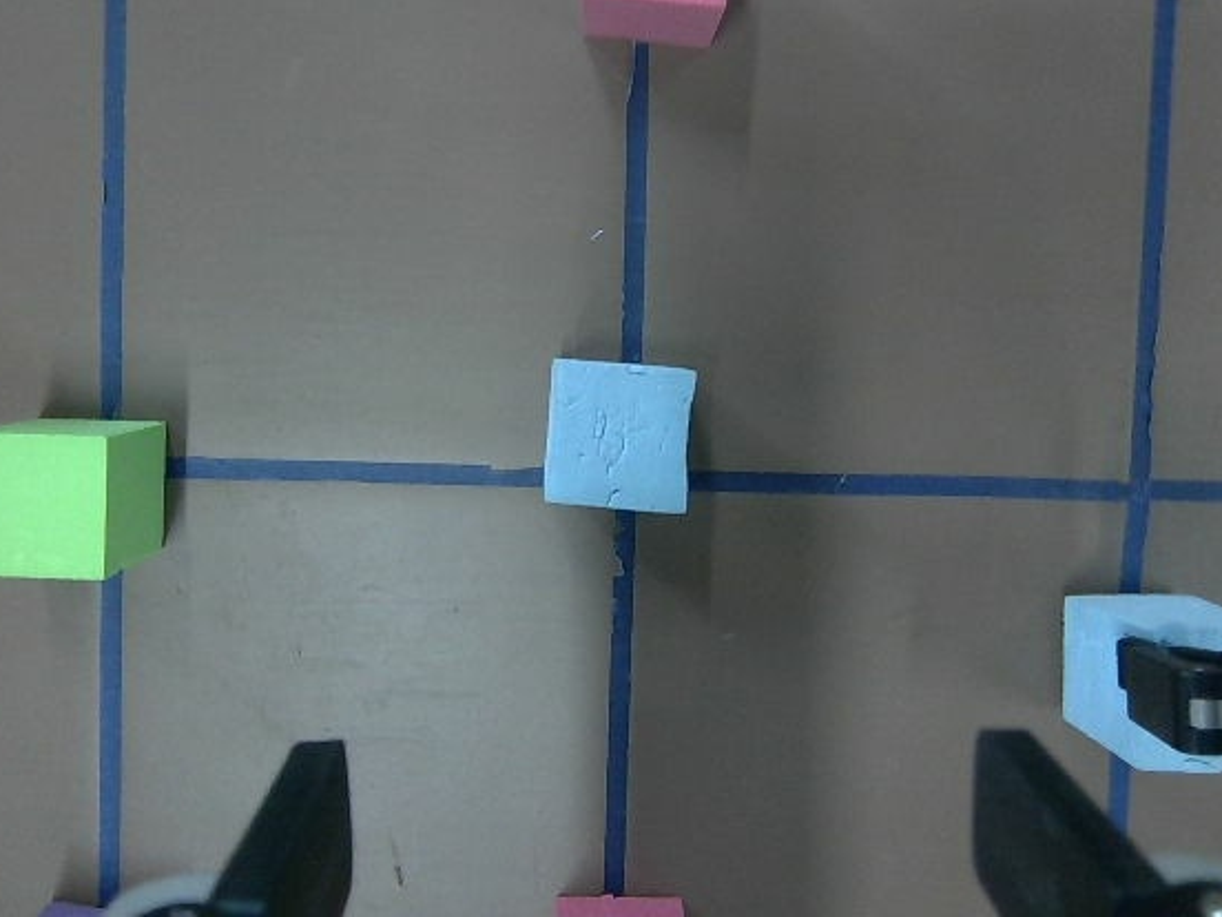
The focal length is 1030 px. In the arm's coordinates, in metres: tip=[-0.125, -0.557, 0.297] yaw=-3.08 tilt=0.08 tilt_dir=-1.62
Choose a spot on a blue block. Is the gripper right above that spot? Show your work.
Blue block: pixel (616, 452)
Spot straight below the gripper: (605, 509)
Offset right in the picture ~ 0.005 m
Offset up in the picture ~ 0.023 m
Picture right, in the arm's axes = (cos(yaw), sin(yaw)) = (cos(-3.08), sin(-3.08)) = (-0.998, -0.062)
Picture up, in the arm's axes = (-sin(yaw), cos(yaw)) = (0.062, -0.998)
Move = offset right * picture right + offset up * picture up = 0.005 * (-0.998, -0.062) + 0.023 * (0.062, -0.998) = (-0.004, -0.023) m
Target = tip + move = (-0.125, -0.557) + (-0.004, -0.023) = (-0.129, -0.580) m
Length of the move = sqrt((-0.004)**2 + (-0.023)**2) = 0.023 m
Lined up (within 0.02 m)? 0.023 >= 0.02, so no
